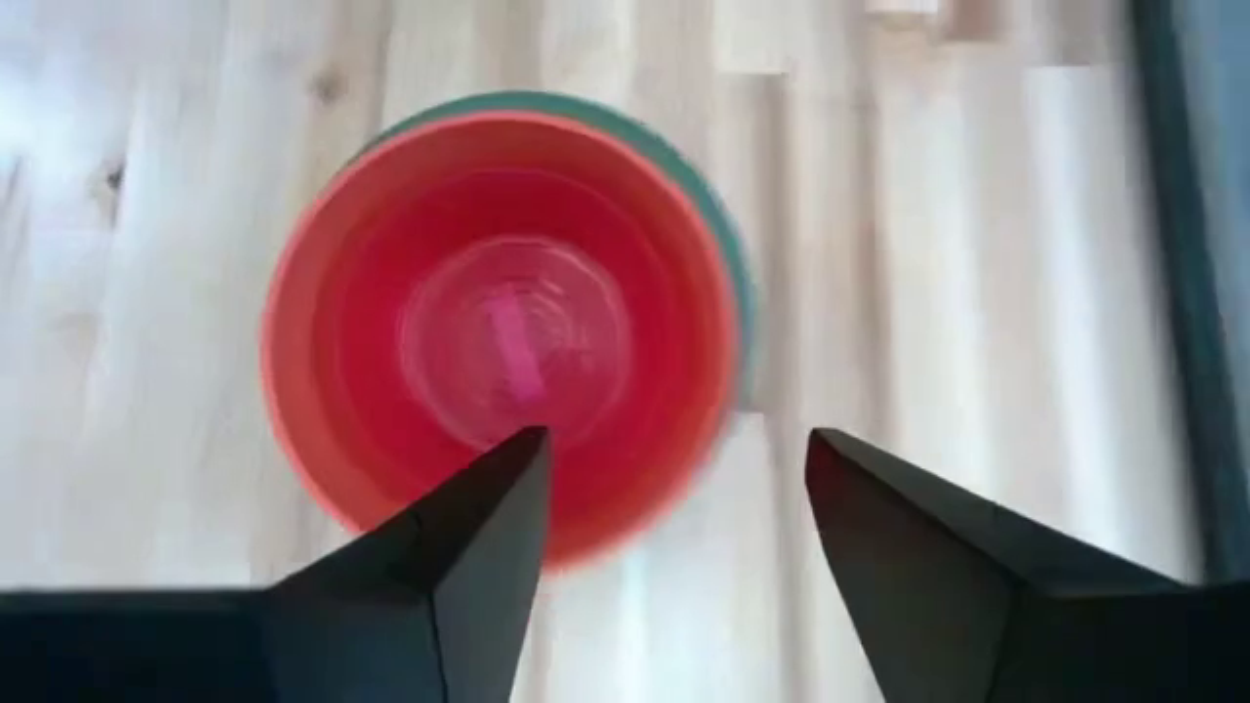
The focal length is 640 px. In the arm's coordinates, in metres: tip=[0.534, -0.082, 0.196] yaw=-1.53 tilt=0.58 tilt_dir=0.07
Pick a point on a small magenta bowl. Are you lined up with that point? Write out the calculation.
Small magenta bowl: at (512, 346)
Where the gripper would land: (662, 477)
Gap right in the image ≈ -0.059 m
Gap up in the image ≈ 0.053 m
Image right, in the arm's axes = (cos(yaw), sin(yaw)) = (cos(-1.53), sin(-1.53)) = (0.041, -0.999)
Image up, in the arm's axes = (-sin(yaw), cos(yaw)) = (0.999, 0.041)
Move = gap right · image right + gap up · image up = -0.059 · (0.041, -0.999) + 0.053 · (0.999, 0.041) = (0.051, 0.061) m
New position = tip + move = (0.534, -0.082) + (0.051, 0.061) = (0.585, -0.021) m
Length of the move = √(0.051² + 0.061²) = 0.080 m
Lined up (within 0.02 m)? 0.080 ≥ 0.02, so no
